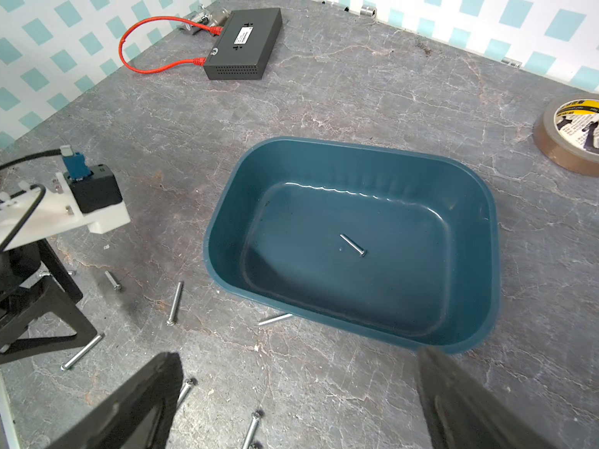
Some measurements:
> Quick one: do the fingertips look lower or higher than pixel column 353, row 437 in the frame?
Higher
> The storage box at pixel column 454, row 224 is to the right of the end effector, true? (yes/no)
Yes
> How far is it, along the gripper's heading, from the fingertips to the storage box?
18.0cm
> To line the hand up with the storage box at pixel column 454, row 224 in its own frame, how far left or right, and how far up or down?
Right by 16.1cm; down by 3.3cm
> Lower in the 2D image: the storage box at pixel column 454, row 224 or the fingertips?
The fingertips
